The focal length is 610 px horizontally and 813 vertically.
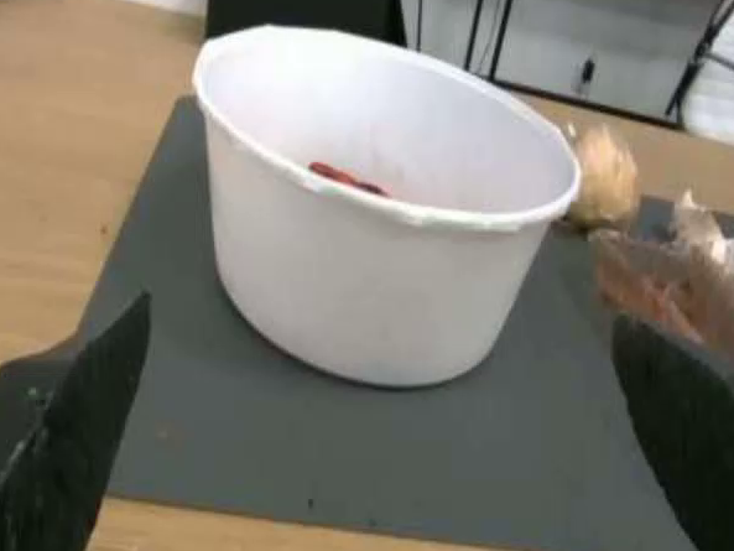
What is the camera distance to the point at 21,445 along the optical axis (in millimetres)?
78

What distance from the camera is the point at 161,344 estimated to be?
31.7 centimetres

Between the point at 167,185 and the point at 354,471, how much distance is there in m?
0.244

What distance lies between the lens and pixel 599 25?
3.162 meters

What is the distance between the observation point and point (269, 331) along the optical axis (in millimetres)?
329

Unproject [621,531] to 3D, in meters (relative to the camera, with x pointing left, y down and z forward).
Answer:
(-0.127, 0.096, 0.299)

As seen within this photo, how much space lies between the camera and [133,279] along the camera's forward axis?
0.352m

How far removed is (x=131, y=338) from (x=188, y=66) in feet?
1.903

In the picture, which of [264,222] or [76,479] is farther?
[264,222]

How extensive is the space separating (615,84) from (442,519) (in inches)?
132.46

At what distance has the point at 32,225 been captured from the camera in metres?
0.373

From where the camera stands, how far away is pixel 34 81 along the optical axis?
1.745 ft

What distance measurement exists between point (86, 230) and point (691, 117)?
2511mm

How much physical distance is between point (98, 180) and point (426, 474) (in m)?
0.292

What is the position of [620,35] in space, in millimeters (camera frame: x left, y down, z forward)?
(-1285, -910, 3195)

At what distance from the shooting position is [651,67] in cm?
327.0

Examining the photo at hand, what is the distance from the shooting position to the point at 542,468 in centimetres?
31.9

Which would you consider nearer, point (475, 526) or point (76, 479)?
point (76, 479)

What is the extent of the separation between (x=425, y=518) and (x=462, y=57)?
3023 millimetres

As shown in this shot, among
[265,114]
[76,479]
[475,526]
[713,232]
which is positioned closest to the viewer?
[76,479]

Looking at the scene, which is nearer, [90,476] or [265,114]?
[90,476]

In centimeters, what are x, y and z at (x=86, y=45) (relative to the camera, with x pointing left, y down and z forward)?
(29.7, -18.2, 62.8)

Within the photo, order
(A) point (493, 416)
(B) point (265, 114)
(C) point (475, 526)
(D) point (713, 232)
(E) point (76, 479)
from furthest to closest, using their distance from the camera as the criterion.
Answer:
1. (D) point (713, 232)
2. (B) point (265, 114)
3. (A) point (493, 416)
4. (C) point (475, 526)
5. (E) point (76, 479)
